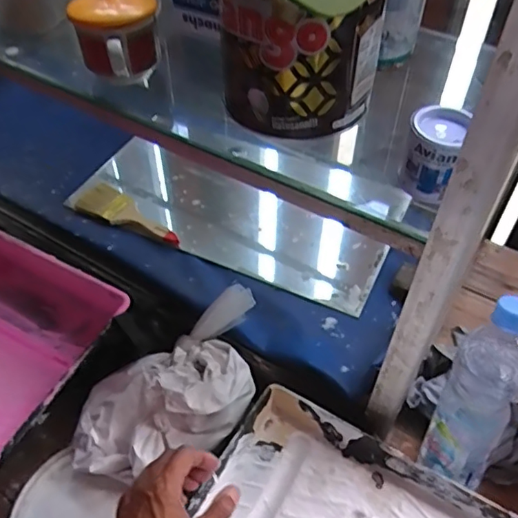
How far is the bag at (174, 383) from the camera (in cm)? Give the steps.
Opposite edges: (73, 437), (255, 302)
True size across the line of sight ≈ 25.7 cm
Size in the image = √((255 - 73)² + (437 - 302)²) = 227 px
Focal length ≈ 530 px
Depth = focal length · true size / size in the image = 530 · 25.7 / 227 = 60.0 cm
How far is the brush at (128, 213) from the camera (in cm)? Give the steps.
Opposite edges: (76, 199), (179, 241)
True size across the line of sight ≈ 17.1 cm
Size in the image = √((179 - 76)² + (241 - 199)²) = 111 px
Depth = focal length · true size / size in the image = 530 · 17.1 / 111 = 81.6 cm
